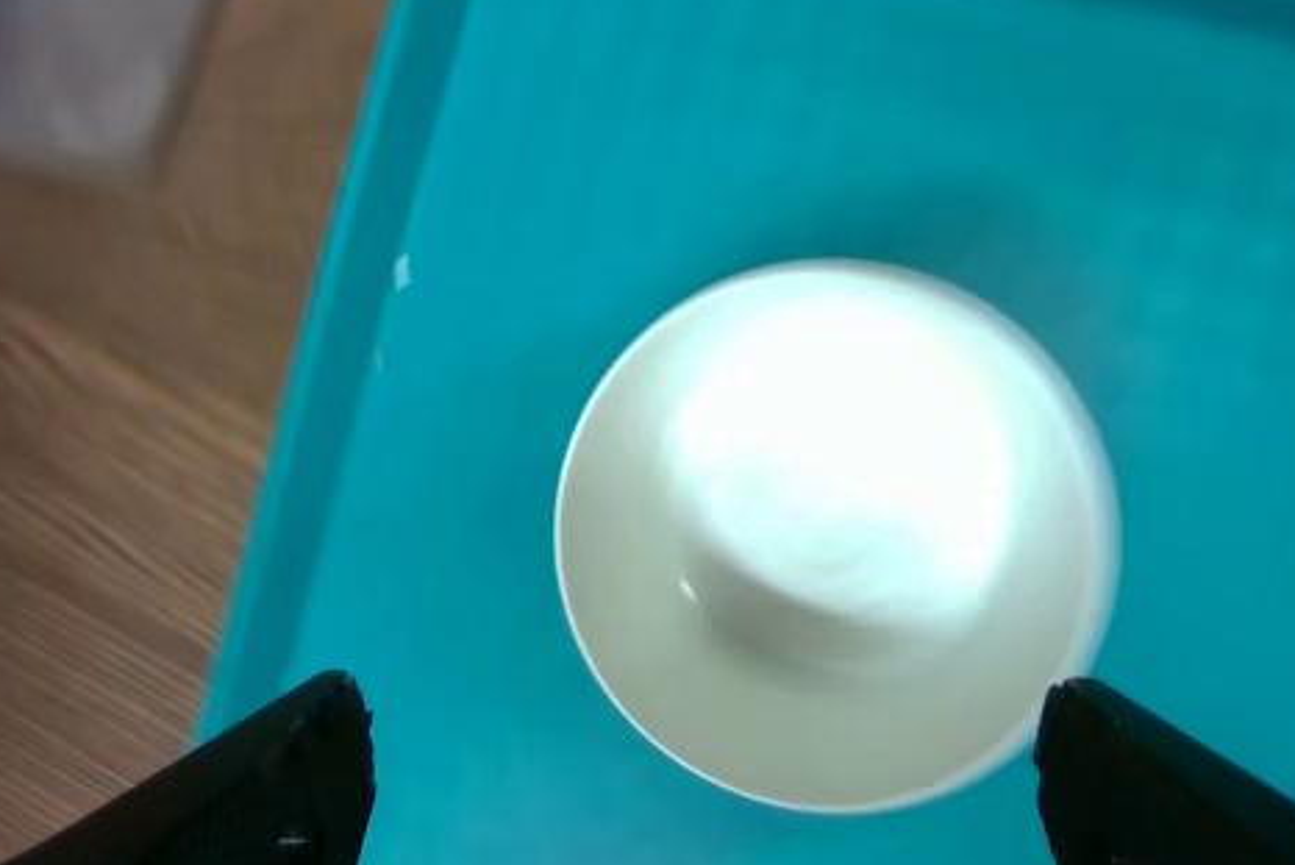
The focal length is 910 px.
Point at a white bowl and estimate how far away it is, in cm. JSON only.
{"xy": [837, 521], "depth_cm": 24.1}
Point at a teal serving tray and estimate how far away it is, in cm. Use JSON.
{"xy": [1232, 157], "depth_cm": 22.9}
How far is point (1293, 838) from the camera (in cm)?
6.0
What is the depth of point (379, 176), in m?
0.26
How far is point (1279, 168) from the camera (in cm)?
22.7
